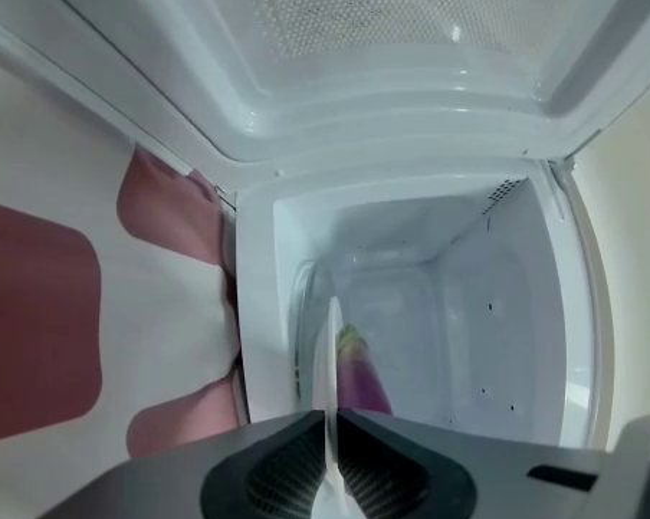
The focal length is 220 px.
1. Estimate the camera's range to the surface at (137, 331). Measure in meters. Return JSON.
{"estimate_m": 0.072}
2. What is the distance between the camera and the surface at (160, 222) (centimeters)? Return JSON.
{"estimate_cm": 9.7}
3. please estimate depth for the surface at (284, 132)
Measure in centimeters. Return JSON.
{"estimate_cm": 9.9}
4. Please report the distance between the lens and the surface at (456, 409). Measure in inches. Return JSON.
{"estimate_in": 9.9}
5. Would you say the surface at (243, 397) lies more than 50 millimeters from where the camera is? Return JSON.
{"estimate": true}
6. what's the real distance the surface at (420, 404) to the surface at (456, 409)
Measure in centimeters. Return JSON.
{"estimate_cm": 6.0}
